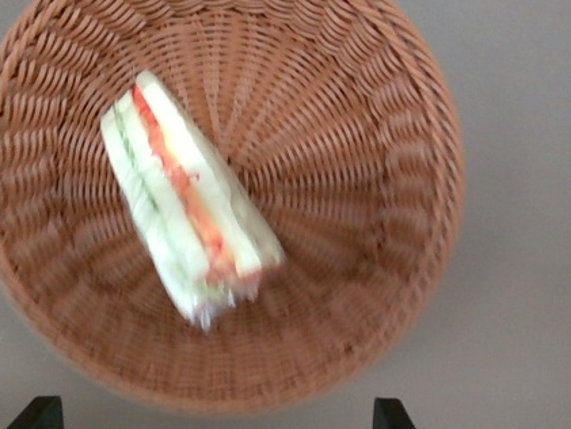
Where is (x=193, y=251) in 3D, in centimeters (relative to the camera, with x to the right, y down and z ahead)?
(-4.6, 1.9, 25.7)

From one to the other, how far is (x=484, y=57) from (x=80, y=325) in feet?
1.051

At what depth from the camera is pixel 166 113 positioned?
0.965 ft

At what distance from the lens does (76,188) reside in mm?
347

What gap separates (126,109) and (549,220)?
30.0 centimetres

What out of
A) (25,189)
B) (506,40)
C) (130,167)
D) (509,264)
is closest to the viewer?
(130,167)

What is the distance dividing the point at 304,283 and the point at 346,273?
30mm

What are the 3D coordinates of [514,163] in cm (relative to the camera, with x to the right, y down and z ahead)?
(15.8, -3.5, 37.2)

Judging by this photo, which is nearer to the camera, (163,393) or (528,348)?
(163,393)

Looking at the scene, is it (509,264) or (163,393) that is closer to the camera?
(163,393)

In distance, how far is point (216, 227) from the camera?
0.262 metres

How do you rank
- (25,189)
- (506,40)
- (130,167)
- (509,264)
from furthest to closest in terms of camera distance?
1. (509,264)
2. (506,40)
3. (25,189)
4. (130,167)

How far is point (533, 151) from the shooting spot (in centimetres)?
37.1

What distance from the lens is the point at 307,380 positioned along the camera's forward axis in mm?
346

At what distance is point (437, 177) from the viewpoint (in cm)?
31.5

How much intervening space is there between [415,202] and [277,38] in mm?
134

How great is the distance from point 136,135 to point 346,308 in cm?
17.9

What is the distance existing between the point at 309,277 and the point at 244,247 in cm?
11.9

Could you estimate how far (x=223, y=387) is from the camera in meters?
0.348

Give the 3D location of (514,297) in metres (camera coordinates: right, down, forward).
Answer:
(0.170, 0.062, 0.396)

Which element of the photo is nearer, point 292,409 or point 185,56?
point 185,56

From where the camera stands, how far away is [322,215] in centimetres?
35.9

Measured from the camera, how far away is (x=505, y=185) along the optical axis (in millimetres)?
376
